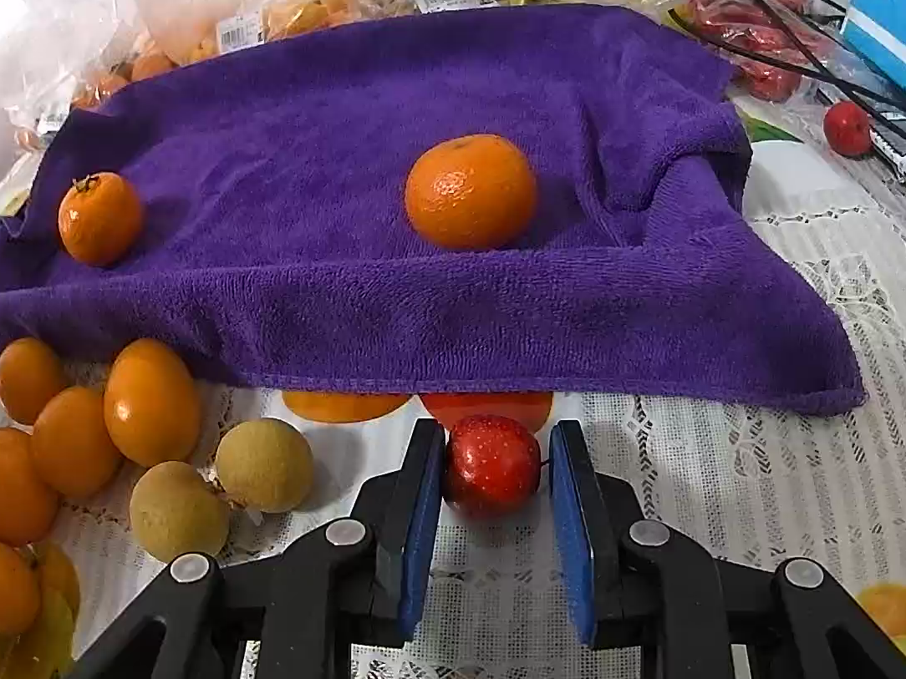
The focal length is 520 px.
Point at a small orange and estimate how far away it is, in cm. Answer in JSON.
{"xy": [470, 190], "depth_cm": 15.0}
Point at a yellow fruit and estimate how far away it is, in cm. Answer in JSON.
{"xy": [267, 469], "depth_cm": 11.1}
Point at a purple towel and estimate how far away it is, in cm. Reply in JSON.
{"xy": [601, 112], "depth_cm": 21.0}
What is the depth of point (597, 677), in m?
0.090
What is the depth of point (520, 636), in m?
0.098
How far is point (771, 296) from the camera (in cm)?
11.5
